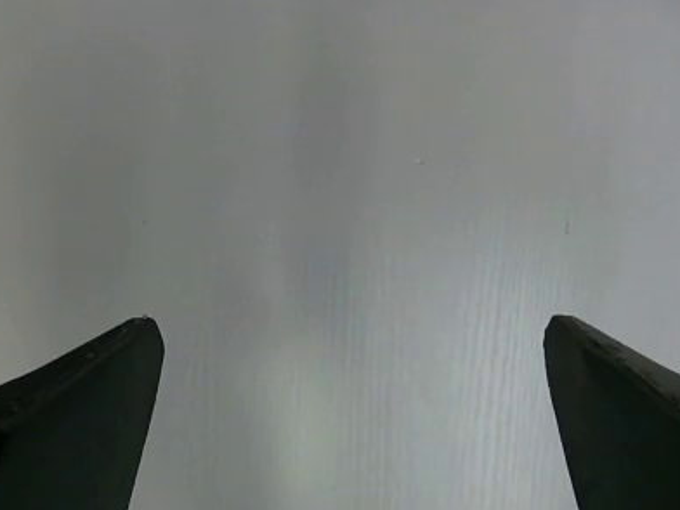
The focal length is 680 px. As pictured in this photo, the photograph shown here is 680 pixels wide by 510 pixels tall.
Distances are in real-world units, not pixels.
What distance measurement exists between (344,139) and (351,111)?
0.046 ft

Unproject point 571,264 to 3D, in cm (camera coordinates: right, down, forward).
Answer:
(12.1, 0.5, 35.4)

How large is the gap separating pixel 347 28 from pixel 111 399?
253 millimetres

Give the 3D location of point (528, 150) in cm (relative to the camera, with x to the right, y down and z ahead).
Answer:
(9.7, -5.4, 34.8)

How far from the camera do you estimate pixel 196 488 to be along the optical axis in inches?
12.65

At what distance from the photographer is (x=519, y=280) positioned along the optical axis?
0.349 meters

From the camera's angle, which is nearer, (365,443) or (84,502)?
(84,502)

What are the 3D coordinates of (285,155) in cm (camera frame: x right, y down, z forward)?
(-2.6, -4.8, 32.5)

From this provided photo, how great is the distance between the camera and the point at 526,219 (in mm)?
349

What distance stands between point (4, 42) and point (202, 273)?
0.445 feet

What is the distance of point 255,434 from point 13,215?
150mm

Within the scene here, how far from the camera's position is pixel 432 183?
13.35 inches

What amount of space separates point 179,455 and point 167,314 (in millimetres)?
67

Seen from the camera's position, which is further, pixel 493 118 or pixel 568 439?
pixel 493 118

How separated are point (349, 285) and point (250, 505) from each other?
0.116 m

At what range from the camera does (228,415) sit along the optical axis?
1.060 feet

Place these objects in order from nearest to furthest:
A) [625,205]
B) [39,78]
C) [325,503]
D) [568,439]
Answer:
[568,439]
[39,78]
[325,503]
[625,205]

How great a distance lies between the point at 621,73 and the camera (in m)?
0.357

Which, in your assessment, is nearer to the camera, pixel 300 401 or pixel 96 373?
pixel 96 373

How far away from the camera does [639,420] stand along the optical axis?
0.099 metres

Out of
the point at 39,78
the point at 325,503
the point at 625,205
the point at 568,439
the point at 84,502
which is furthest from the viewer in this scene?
the point at 625,205

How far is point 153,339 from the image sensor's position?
14.8 centimetres

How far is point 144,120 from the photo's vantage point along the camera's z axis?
313mm
